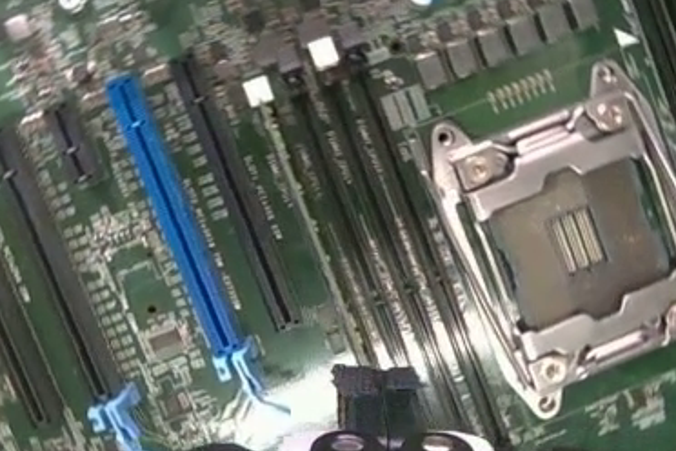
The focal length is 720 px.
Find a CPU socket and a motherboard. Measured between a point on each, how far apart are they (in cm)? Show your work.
CPU socket: pixel (580, 240), depth ≈ 23.5 cm
Motherboard: pixel (451, 110), depth ≈ 23.2 cm
Gap across the image ≈ 6.1 cm
Depth gap = 23.5 - 23.2 = 0.3 cm
Distance = √(gap across the image² + depth gap²) = √(6.1² + 0.3²) = 6.1 cm
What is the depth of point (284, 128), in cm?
22.8
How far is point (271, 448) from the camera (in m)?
0.235
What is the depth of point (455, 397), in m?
0.235
